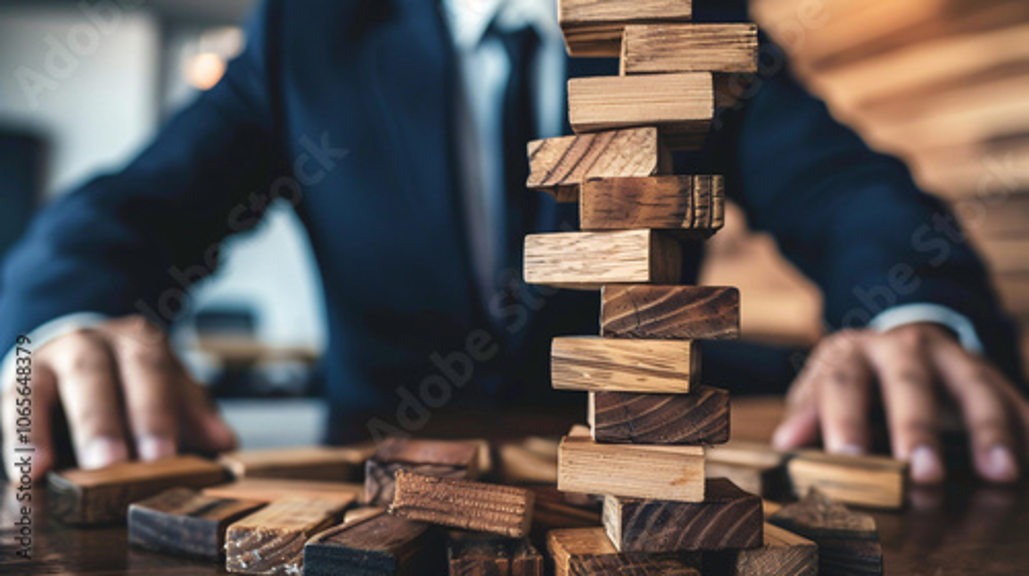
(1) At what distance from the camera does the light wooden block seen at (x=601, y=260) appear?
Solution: 0.411 m
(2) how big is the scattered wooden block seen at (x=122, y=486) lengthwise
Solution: 0.092 m
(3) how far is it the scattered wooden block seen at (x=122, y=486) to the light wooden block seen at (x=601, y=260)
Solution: 0.286 m
